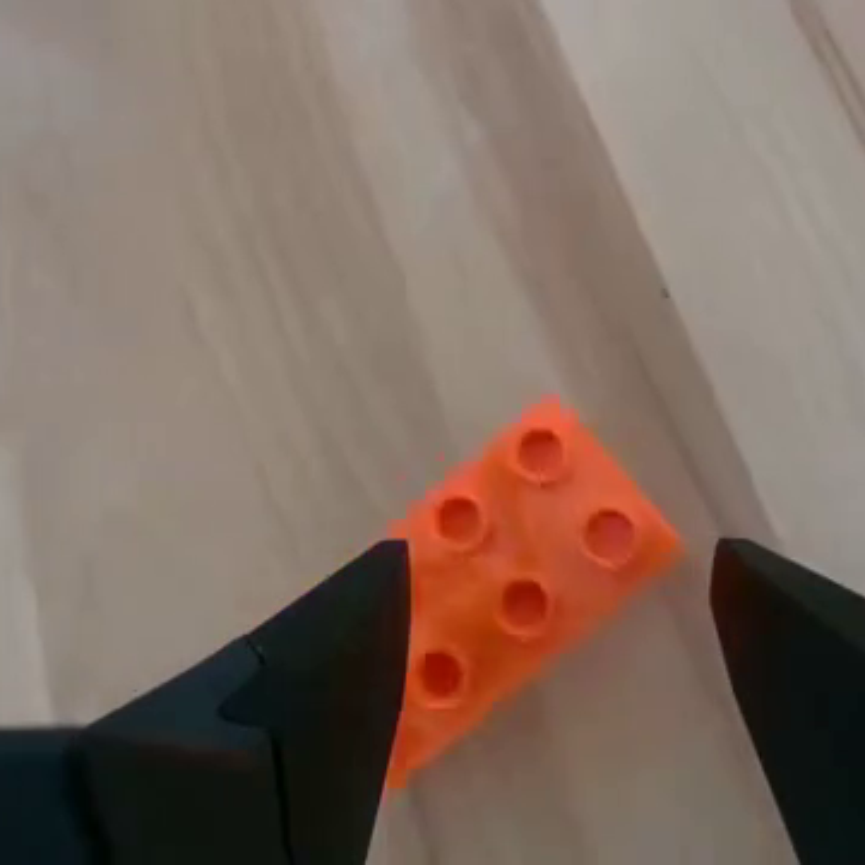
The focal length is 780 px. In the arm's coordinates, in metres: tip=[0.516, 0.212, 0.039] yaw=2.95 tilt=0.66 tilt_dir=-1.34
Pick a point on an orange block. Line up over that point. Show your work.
Orange block: pixel (539, 537)
Spot straight below the gripper: (562, 569)
Offset right in the picture ≈ -0.004 m
Offset up in the picture ≈ 0.004 m
Picture right, in the arm's axes = (cos(yaw), sin(yaw)) = (cos(2.95), sin(2.95)) = (-0.982, 0.190)
Picture up, in the arm's axes = (-sin(yaw), cos(yaw)) = (-0.190, -0.982)
Move = offset right · picture right + offset up · picture up = -0.004 · (-0.982, 0.190) + 0.004 · (-0.190, -0.982) = (0.003, -0.005) m
Target = tip + move = (0.516, 0.212) + (0.003, -0.005) = (0.519, 0.207) m
Distance to move = √(0.003² + (-0.005)²) = 0.006 m
Lined up to begin with (within 0.02 m)? 0.006 < 0.02, so yes
